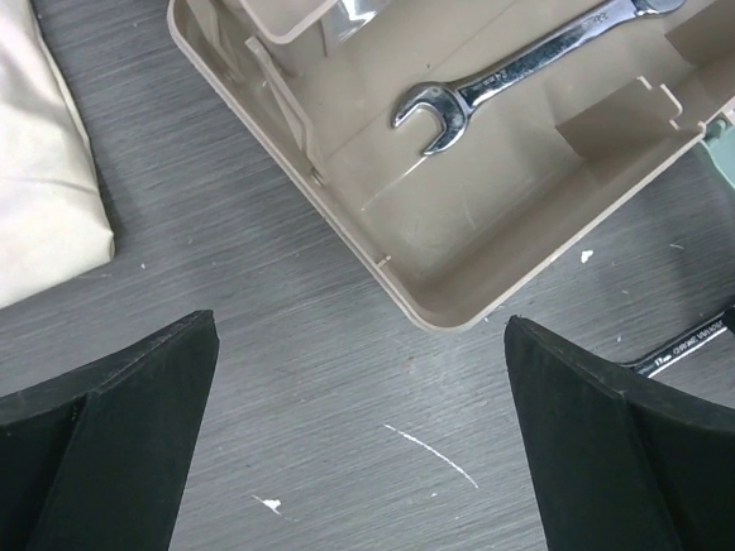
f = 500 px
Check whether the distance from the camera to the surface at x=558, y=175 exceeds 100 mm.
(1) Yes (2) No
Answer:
1
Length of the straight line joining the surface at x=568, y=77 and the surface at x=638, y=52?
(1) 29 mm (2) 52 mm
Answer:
2
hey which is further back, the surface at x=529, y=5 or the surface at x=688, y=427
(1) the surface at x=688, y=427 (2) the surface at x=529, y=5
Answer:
2
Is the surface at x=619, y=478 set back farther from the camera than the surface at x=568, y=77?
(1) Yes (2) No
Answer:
2
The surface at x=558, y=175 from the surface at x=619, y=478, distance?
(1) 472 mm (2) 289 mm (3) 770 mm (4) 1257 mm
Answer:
2
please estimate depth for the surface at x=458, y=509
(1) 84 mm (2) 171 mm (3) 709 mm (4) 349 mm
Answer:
4
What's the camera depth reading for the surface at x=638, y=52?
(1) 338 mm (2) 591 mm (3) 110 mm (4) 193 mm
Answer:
1
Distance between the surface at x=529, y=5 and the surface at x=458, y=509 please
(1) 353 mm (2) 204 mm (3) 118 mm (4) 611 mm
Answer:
1
